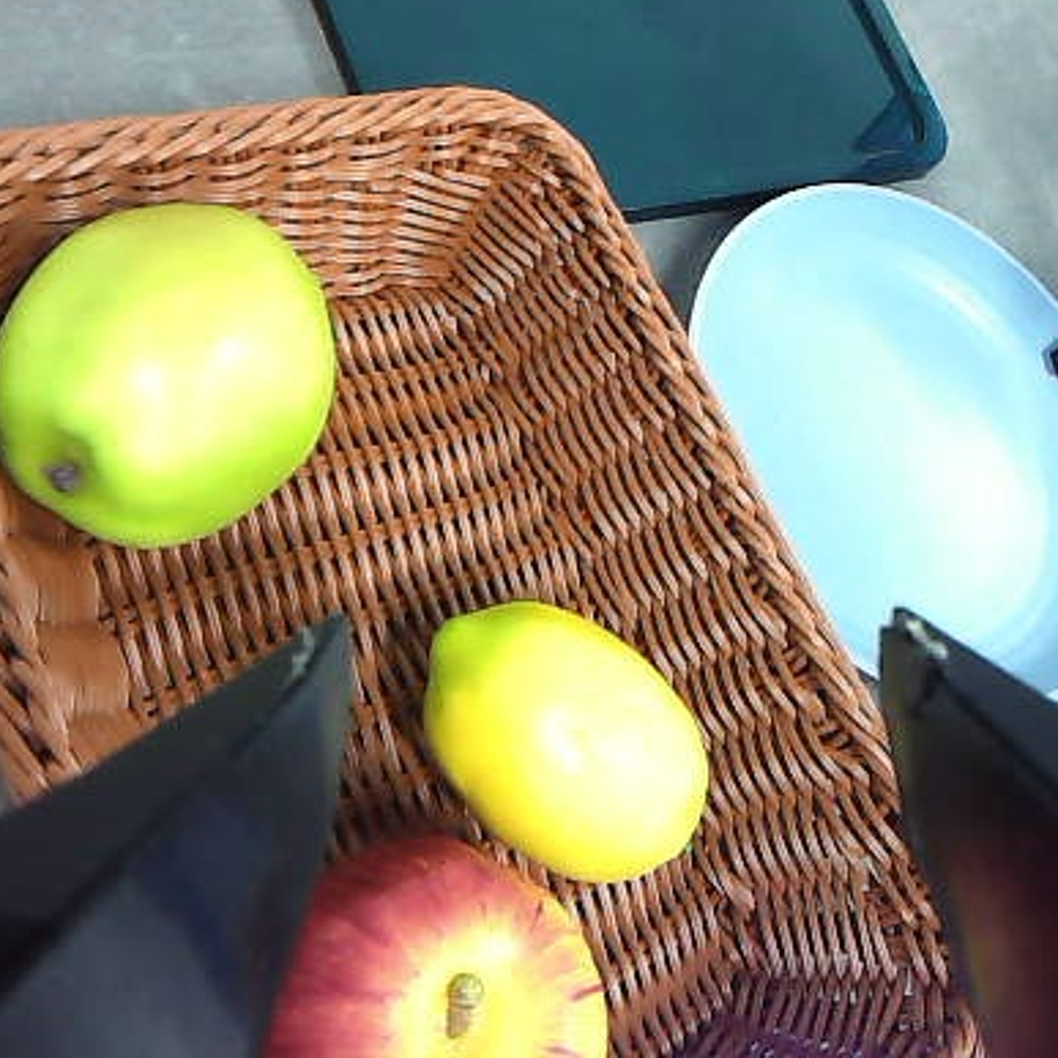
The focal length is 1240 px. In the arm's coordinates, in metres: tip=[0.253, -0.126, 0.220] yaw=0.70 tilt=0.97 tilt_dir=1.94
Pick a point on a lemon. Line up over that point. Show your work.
Lemon: pixel (564, 734)
Spot straight below the gripper: (237, 927)
Gap right in the picture ≈ 0.056 m
Gap up in the picture ≈ 0.035 m
Picture right, in the arm's axes = (cos(yaw), sin(yaw)) = (cos(0.70), sin(0.70)) = (0.765, 0.644)
Picture up, in the arm's axes = (-sin(yaw), cos(yaw)) = (-0.644, 0.765)
Move = gap right · picture right + gap up · picture up = 0.056 · (0.765, 0.644) + 0.035 · (-0.644, 0.765) = (0.020, 0.063) m
New position = tip + move = (0.253, -0.126) + (0.020, 0.063) = (0.273, -0.063) m
Length of the move = √(0.020² + 0.063²) = 0.066 m
Lined up already (within 0.02 m)? 0.066 ≥ 0.02, so no
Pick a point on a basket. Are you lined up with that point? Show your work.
Basket: pixel (545, 348)
Spot straight below the gripper: (237, 927)
Gap right in the picture ≈ 0.060 m
Gap up in the picture ≈ 0.161 m
Picture right, in the arm's axes = (cos(yaw), sin(yaw)) = (cos(0.70), sin(0.70)) = (0.765, 0.644)
Picture up, in the arm's axes = (-sin(yaw), cos(yaw)) = (-0.644, 0.765)
Move = gap right · picture right + gap up · picture up = 0.060 · (0.765, 0.644) + 0.161 · (-0.644, 0.765) = (-0.058, 0.162) m
New position = tip + move = (0.253, -0.126) + (-0.058, 0.162) = (0.195, 0.036) m
Length of the move = √((-0.058)² + 0.162²) = 0.172 m
Lined up (within 0.02 m)? 0.172 ≥ 0.02, so no
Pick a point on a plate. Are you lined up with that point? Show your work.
Plate: pixel (903, 430)
Spot straight below the gripper: (237, 927)
Gap right in the picture ≈ 0.221 m
Gap up in the picture ≈ 0.188 m
Picture right, in the arm's axes = (cos(yaw), sin(yaw)) = (cos(0.70), sin(0.70)) = (0.765, 0.644)
Picture up, in the arm's axes = (-sin(yaw), cos(yaw)) = (-0.644, 0.765)
Move = gap right · picture right + gap up · picture up = 0.221 · (0.765, 0.644) + 0.188 · (-0.644, 0.765) = (0.048, 0.286) m
New position = tip + move = (0.253, -0.126) + (0.048, 0.286) = (0.301, 0.160) m
Length of the move = √(0.048² + 0.286²) = 0.290 m
Lined up (within 0.02 m)? 0.290 ≥ 0.02, so no
